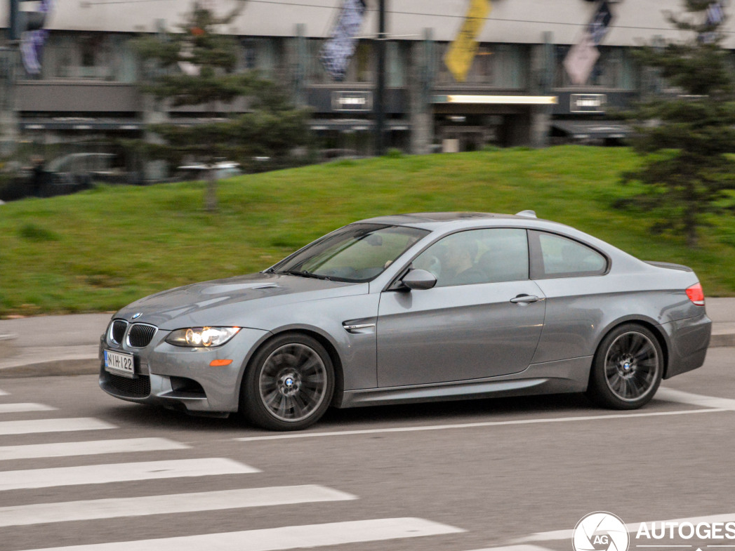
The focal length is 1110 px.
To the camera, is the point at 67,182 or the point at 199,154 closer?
the point at 199,154

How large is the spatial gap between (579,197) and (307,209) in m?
4.99

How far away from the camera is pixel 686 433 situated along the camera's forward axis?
7827 mm

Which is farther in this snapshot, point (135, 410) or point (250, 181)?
point (250, 181)

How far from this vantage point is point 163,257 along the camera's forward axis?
15314 millimetres

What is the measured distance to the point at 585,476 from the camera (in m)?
6.44

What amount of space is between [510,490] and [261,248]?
415 inches

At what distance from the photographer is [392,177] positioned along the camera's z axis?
2085 centimetres

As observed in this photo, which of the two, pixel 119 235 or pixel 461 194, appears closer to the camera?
pixel 119 235

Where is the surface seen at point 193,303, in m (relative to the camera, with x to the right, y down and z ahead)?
(-1.19, 0.19, 7.58)

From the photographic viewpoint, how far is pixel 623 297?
8650 millimetres

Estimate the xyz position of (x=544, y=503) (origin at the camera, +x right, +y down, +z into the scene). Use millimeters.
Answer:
(922, 1189, 5807)

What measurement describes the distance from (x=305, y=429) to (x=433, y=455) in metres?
1.04

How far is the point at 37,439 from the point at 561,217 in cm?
1283

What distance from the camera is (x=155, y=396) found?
289 inches

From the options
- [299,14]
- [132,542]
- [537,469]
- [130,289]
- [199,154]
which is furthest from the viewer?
[299,14]

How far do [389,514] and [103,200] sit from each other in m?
14.1

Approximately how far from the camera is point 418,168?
21843mm

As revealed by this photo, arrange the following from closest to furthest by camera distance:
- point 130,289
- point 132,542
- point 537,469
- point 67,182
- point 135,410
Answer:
point 132,542 → point 537,469 → point 135,410 → point 130,289 → point 67,182

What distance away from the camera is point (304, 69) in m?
42.4

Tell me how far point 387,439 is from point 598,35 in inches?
1635

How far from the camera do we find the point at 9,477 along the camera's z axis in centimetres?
611

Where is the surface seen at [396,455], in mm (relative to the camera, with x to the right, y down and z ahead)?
(183, 1115, 6892)
